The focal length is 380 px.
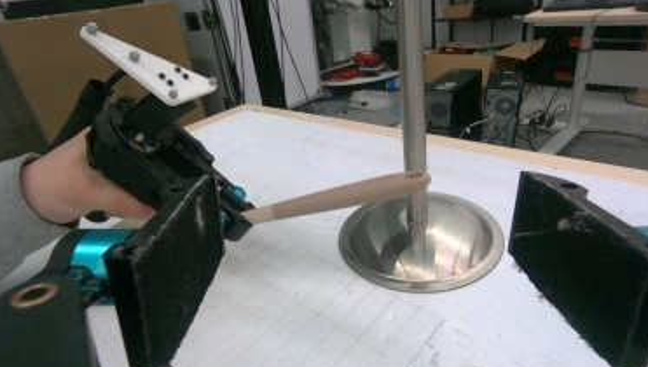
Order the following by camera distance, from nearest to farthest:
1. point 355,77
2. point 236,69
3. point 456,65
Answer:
point 236,69 < point 456,65 < point 355,77

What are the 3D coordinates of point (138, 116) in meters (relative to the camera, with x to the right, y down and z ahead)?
(-0.130, -0.047, 0.267)

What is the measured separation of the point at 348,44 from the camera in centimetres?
313.5

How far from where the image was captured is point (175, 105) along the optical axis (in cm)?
26.7

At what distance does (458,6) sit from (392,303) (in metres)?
3.197

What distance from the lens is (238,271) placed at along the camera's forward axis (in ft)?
1.137

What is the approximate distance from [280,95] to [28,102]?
3.600ft

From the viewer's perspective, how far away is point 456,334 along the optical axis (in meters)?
0.257

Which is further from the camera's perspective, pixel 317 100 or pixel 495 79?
pixel 317 100

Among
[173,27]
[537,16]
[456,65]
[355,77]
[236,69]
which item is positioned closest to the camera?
[537,16]

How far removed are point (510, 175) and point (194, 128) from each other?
57.7 centimetres

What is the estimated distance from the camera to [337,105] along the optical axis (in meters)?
2.840

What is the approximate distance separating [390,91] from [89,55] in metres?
1.976

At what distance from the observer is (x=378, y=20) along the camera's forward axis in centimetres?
333.9

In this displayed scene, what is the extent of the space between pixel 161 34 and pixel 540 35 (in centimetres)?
242.7

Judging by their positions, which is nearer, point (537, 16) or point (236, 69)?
point (537, 16)

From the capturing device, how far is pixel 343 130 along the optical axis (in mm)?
621

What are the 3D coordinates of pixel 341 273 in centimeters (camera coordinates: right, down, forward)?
(1.5, 7.7, 32.6)

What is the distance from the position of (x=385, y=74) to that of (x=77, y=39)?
205.8cm

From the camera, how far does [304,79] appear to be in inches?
105.95

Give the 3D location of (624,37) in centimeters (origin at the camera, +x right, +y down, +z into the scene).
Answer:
(152.9, -74.3, 190.1)

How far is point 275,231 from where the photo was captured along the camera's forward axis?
1.293ft

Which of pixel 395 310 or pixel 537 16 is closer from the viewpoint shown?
pixel 395 310
